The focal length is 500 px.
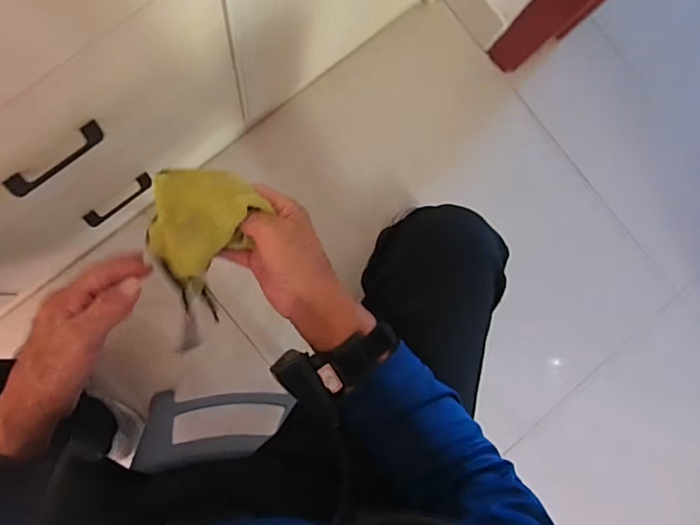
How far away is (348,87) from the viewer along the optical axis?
3.427 feet

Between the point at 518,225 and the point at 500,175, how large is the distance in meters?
0.154

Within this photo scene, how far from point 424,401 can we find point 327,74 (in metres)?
0.783

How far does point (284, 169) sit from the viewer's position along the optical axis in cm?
99.3

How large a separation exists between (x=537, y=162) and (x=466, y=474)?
0.877 metres

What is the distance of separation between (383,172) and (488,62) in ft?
0.986

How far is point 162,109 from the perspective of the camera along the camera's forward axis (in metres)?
0.610

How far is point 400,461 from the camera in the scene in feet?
1.377

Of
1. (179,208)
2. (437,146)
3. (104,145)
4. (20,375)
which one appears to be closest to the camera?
(20,375)

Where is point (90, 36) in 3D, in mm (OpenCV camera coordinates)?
(-208, -181, 394)

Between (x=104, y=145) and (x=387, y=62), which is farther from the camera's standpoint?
(x=387, y=62)

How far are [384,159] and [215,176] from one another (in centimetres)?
71.0

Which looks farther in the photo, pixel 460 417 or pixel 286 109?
pixel 286 109

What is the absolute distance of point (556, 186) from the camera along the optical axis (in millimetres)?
1142

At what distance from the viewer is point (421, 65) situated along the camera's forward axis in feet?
3.367

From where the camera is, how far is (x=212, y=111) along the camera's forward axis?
2.292ft

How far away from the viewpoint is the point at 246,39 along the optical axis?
24.05 inches

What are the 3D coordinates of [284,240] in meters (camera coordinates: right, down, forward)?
(-0.055, -0.018, 0.421)

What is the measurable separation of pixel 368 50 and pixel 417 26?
0.104 m

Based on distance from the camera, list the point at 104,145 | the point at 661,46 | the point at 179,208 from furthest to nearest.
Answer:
the point at 661,46 > the point at 104,145 > the point at 179,208

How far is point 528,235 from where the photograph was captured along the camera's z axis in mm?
1287

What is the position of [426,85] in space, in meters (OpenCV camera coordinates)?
(0.156, -0.363, 1.044)

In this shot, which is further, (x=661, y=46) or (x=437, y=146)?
(x=661, y=46)
